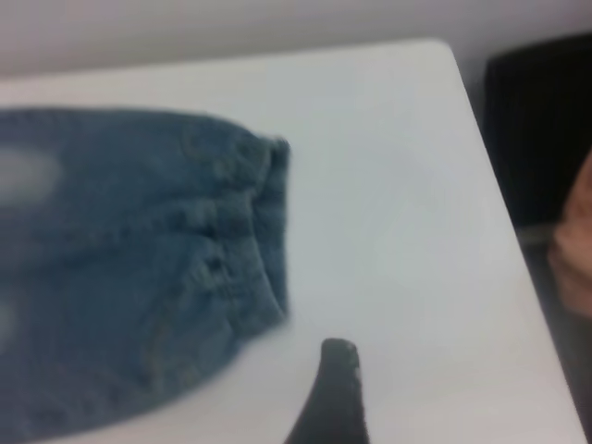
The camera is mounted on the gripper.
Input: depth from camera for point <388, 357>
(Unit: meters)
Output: Point <388, 357> has a depth from the camera of 0.482 m.
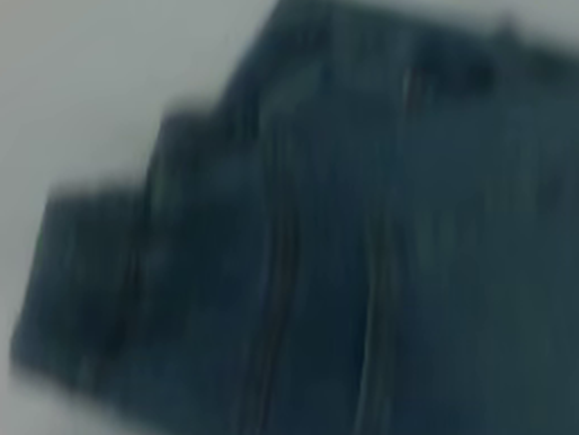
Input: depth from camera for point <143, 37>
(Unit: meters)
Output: Point <143, 37> has a depth from the camera of 0.642 m.
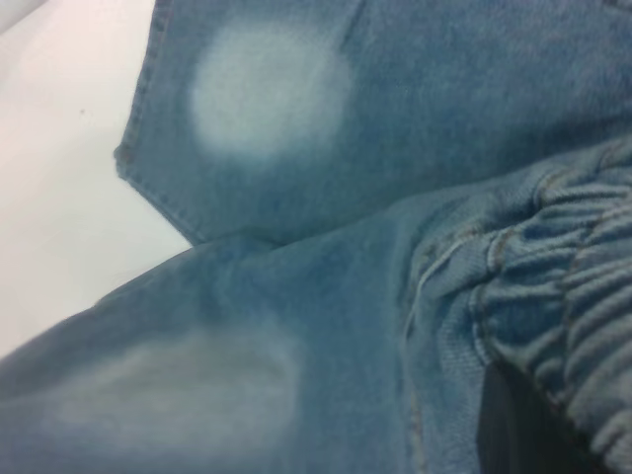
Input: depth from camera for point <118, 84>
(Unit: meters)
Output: Point <118, 84> has a depth from the camera of 0.580 m.
